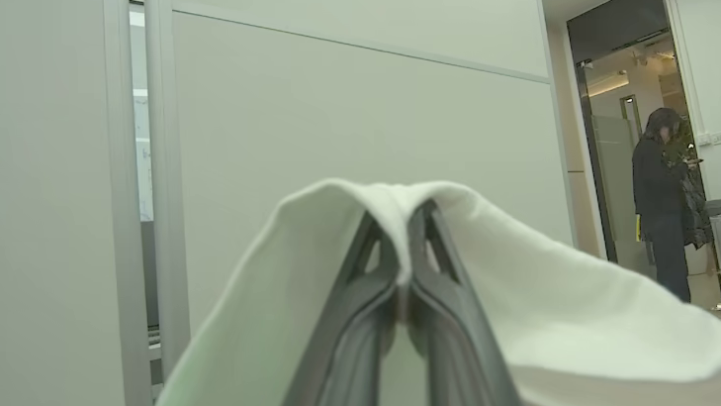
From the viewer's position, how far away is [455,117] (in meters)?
1.04

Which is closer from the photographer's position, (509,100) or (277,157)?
(277,157)

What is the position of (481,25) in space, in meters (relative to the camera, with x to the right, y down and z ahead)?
(0.298, -0.435, 1.137)

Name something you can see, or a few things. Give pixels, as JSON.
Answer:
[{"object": "garment", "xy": [593, 340]}]

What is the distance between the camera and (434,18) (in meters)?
1.05

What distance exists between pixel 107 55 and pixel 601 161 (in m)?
3.94

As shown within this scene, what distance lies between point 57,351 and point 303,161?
425mm

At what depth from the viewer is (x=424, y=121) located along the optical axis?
3.237ft

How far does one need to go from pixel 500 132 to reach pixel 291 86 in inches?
21.56

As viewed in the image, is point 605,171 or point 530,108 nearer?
point 530,108

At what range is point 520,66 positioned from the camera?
120.8 centimetres

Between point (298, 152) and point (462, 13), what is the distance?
1.916ft

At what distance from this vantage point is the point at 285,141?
2.602ft

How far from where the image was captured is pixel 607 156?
3.80 meters

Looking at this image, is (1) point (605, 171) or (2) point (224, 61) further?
(1) point (605, 171)

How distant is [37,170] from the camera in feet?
1.88

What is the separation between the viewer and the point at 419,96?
3.235 feet

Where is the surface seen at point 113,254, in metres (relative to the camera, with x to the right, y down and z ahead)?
(-0.304, 0.064, 0.609)
